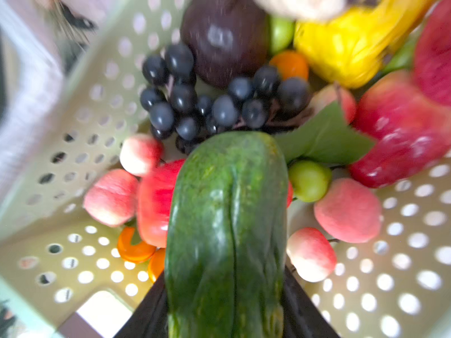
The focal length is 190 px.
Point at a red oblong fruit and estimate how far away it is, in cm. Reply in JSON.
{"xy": [156, 186], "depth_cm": 12.1}
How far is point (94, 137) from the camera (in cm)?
12.6
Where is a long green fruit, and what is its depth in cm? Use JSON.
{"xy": [228, 228], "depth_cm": 6.0}
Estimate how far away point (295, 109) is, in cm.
11.8
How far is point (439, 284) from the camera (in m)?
0.094
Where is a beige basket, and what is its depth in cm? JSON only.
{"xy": [427, 265], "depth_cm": 10.1}
